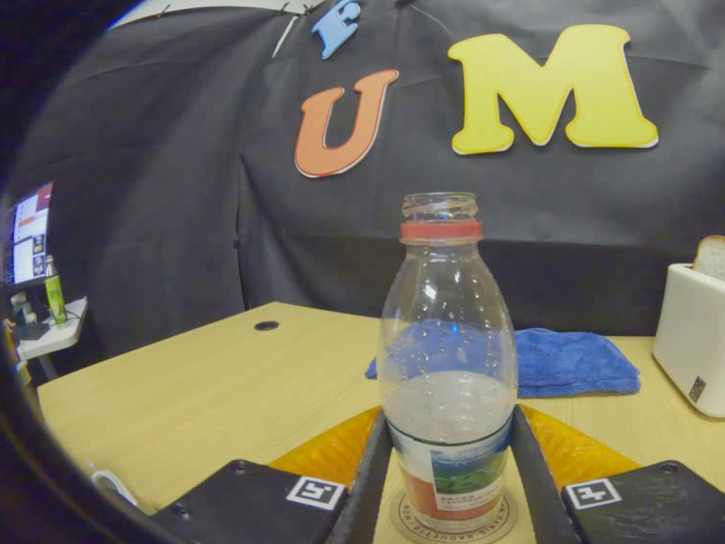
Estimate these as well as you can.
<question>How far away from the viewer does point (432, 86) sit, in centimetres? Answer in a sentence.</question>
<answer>The range from the camera to point (432, 86) is 54.4 centimetres.</answer>
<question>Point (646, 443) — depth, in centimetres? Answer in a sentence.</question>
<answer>Looking through the camera, point (646, 443) is about 15.4 centimetres away.</answer>
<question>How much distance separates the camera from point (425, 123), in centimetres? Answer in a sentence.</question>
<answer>Looking through the camera, point (425, 123) is about 55.7 centimetres away.</answer>
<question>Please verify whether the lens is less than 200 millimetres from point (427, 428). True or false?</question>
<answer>true</answer>
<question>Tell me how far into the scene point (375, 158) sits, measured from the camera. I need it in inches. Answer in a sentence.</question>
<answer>The camera sees point (375, 158) at a depth of 25.3 inches.</answer>
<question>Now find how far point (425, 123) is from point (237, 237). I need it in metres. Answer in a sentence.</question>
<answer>The actual distance between point (237, 237) and point (425, 123) is close to 0.817 metres.</answer>
